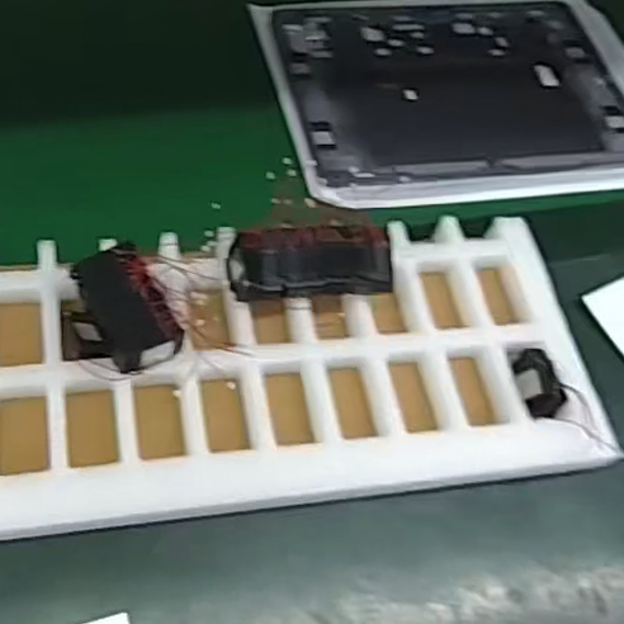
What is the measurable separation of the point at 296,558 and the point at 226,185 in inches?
18.21

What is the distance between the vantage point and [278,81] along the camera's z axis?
565mm

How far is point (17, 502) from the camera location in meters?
0.375

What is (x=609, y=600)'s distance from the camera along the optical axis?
17.79 inches

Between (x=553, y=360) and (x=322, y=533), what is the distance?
0.167 m

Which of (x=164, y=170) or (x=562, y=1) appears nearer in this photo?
(x=562, y=1)

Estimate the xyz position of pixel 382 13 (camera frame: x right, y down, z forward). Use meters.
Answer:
(0.054, -0.237, 0.632)

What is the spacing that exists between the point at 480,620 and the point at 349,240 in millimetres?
200

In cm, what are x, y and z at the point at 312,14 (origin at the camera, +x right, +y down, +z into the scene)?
(0.0, -23.2, 61.1)

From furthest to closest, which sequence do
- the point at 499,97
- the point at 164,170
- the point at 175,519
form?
the point at 164,170 > the point at 499,97 > the point at 175,519

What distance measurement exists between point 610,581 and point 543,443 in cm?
7.9

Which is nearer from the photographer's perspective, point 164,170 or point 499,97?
point 499,97

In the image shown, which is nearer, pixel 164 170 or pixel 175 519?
pixel 175 519

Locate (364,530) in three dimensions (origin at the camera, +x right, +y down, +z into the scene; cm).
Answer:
(2.3, 10.8, 42.3)

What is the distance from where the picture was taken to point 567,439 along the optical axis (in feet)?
1.470

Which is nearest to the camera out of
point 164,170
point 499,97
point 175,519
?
point 175,519

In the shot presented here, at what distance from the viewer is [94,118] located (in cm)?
74.8

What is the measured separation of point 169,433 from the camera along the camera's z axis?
0.423 metres

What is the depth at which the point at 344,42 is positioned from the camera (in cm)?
60.7

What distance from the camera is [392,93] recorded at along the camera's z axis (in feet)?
1.958

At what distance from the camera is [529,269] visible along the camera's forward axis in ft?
1.659

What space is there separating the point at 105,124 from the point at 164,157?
0.220 feet

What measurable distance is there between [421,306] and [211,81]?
41.1 centimetres
